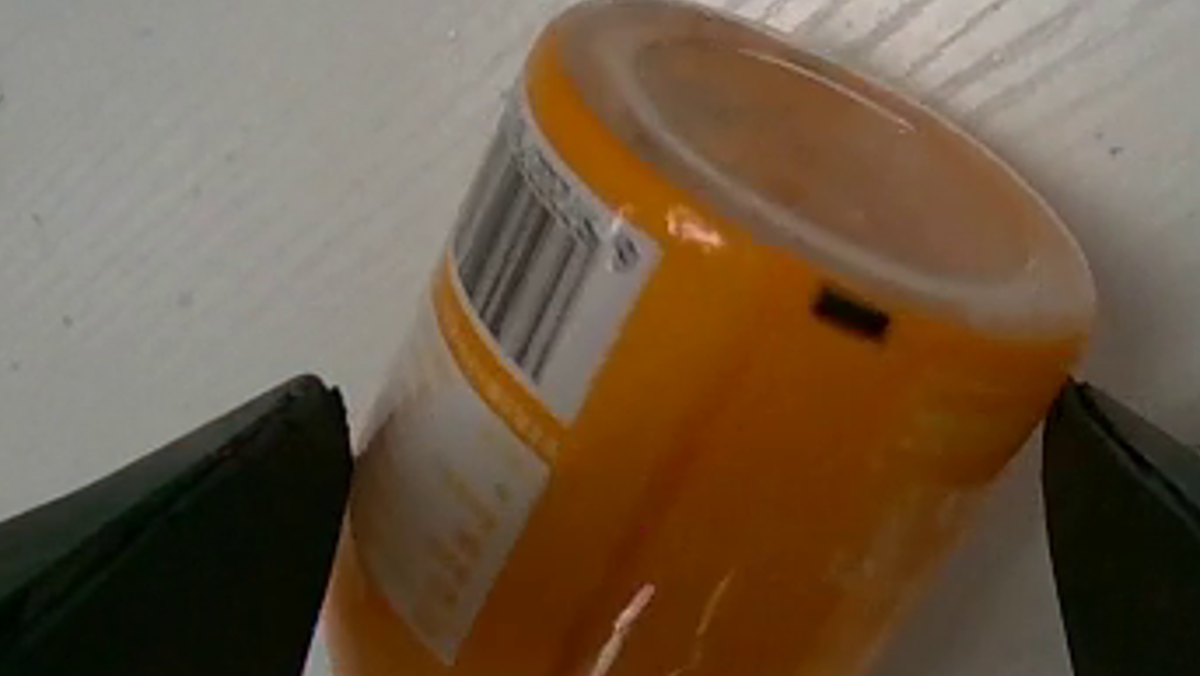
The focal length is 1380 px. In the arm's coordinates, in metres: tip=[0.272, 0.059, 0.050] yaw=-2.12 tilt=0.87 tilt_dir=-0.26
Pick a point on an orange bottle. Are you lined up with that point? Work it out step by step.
Orange bottle: pixel (746, 316)
Spot straight below the gripper: (694, 418)
Error right in the picture ≈ 0.018 m
Error up in the picture ≈ 0.016 m
Picture right, in the arm's axes = (cos(yaw), sin(yaw)) = (cos(-2.12), sin(-2.12)) = (-0.522, -0.853)
Picture up, in the arm's axes = (-sin(yaw), cos(yaw)) = (0.853, -0.522)
Move = error right × picture right + error up × picture up = 0.018 × (-0.522, -0.853) + 0.016 × (0.853, -0.522) = (0.004, -0.024) m
Target = tip + move = (0.272, 0.059) + (0.004, -0.024) = (0.276, 0.035) m
Distance to move = √(0.004² + (-0.024)²) = 0.024 m
Lined up (within 0.02 m)? 0.024 ≥ 0.02, so no
